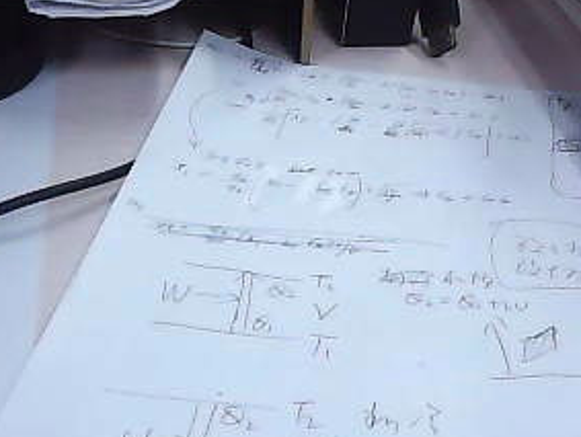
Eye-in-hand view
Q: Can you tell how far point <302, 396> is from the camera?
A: Roughly 0.286 metres
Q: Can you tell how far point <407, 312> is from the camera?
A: Roughly 0.320 metres
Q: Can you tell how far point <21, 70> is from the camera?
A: Roughly 0.424 metres
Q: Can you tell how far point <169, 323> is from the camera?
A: Roughly 0.308 metres
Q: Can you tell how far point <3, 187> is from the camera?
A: Roughly 0.367 metres
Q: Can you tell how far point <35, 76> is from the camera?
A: Roughly 0.438 metres
